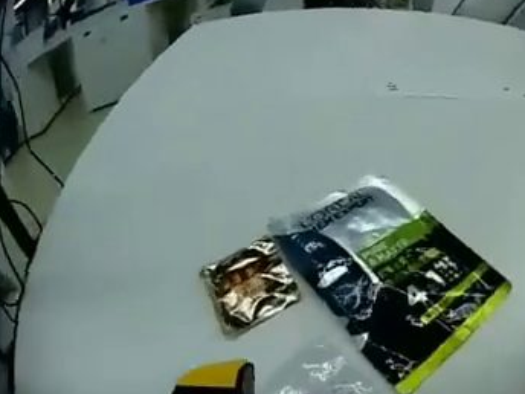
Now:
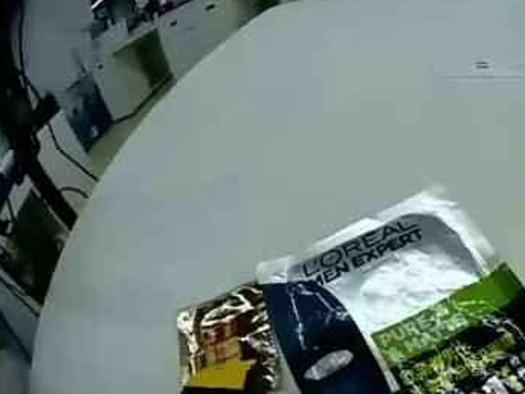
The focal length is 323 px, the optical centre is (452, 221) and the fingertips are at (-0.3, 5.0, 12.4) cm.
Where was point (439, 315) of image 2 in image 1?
[392, 240]
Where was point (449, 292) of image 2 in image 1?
[395, 228]
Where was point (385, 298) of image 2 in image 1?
[360, 234]
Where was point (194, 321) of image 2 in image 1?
[218, 273]
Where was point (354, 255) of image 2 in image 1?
[334, 213]
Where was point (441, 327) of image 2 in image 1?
[395, 246]
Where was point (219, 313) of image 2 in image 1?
[240, 261]
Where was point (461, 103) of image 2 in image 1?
[381, 116]
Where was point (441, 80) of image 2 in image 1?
[364, 98]
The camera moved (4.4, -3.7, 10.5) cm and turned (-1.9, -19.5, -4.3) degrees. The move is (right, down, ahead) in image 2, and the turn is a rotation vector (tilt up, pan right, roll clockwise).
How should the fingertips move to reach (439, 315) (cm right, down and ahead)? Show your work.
Match in image 1: (392, 240)
Lens distortion: small
With the camera's turn undone = (392, 240) rotated by (1.9, 19.5, 4.3) degrees = (502, 229)
Shift in y = 229 - 315 = -86 px
Pixels from centre = 229 - 221 = 8 px
Depth = (focal length · move down - pixels from centre · move ahead) / shift = (323 · (-3.7) - 8 · 10.5) / (-86) = (-1195.1 - 84) / (-86) = -1279.1 / (-86) = 14.9 cm
Right of the camera ≈ -0.7 cm
Down from the camera ≈ 4.5 cm
From the fingertips = (right, down, depth) - fingertips = (-0.7, 4.5, 14.9) - (-0.3, 5.0, 12.4) = (-0.4, -0.5, 2.5) cm
Is that point where the fingertips would close? no
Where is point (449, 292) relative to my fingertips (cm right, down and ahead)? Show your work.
Match in image 1: (395, 228)
Lens distortion: small
With the camera's turn undone = (395, 228) rotated by (1.9, 19.5, 4.3) degrees = (506, 217)
Shift in y = 217 - 292 = -75 px
Pixels from centre = 217 - 221 = -4 px
Depth = (focal length · move down - pixels from centre · move ahead) / shift = (323 · (-3.7) - (-4) · 10.5) / (-75) = (-1195.1 - (-42)) / (-75) = -1153.1 / (-75) = 15.4 cm
Right of the camera = (x - centre x) · depth / focal length = (449 - 452) · 15.4 / 323 = -0.1 cm
Down from the camera = (y - centre y) · depth / focal length = (292 - 221) · 15.4 / 323 = 3.4 cm
From the fingertips = (right, down, depth) - fingertips = (-0.1, 3.4, 15.4) - (-0.3, 5.0, 12.4) = (0.2, -1.6, 3.0) cm
Is that point where the fingertips would close? no
